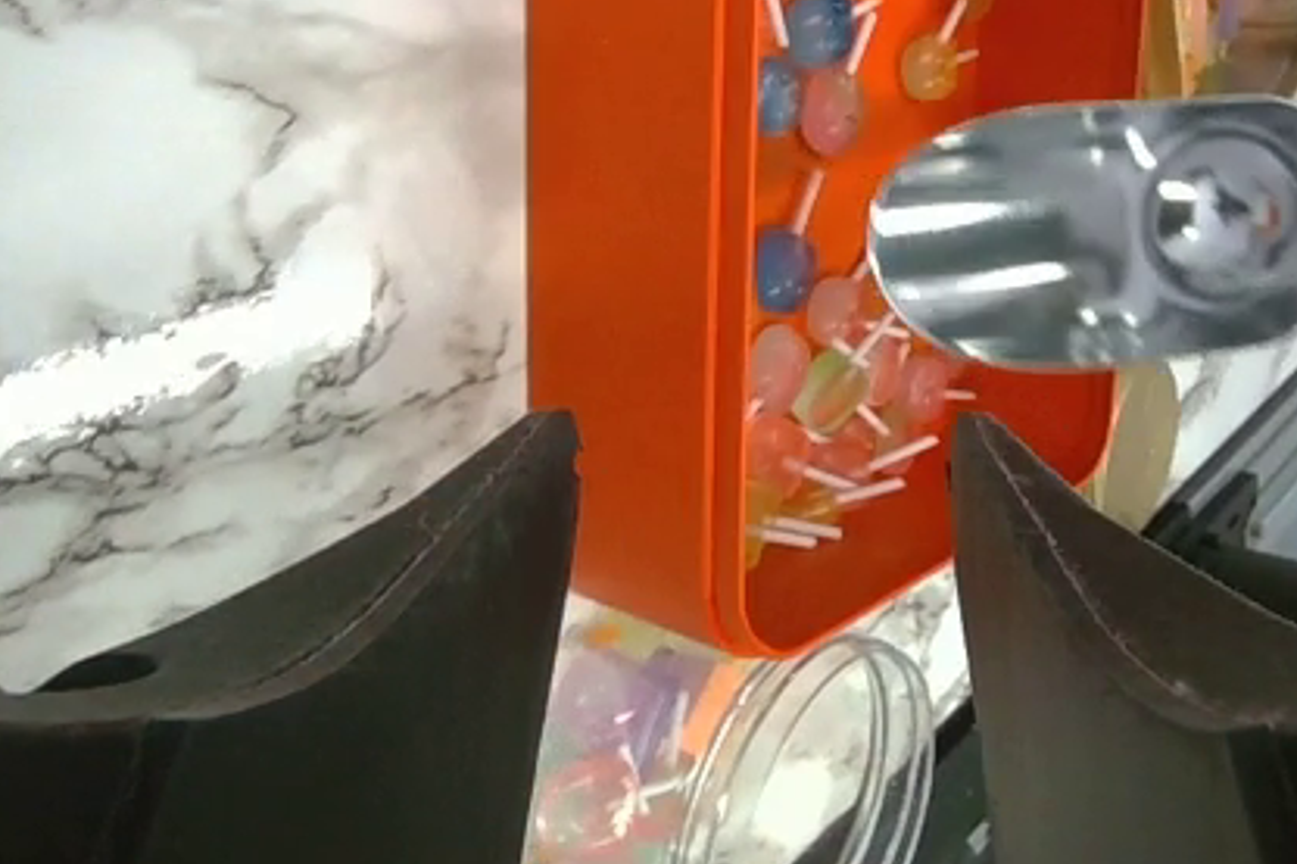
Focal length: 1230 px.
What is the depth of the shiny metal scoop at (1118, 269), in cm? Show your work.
True size ≈ 5.7 cm
Edges: (1111, 103), (1123, 364)
Apparent size = √((1123 - 1111)² + (364 - 103)²) = 261 px
Depth = focal length × true size / apparent size = 1230 × 5.7 / 261 = 26.9 cm
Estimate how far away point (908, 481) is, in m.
0.363
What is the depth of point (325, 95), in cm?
21.5
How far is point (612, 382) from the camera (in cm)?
24.7
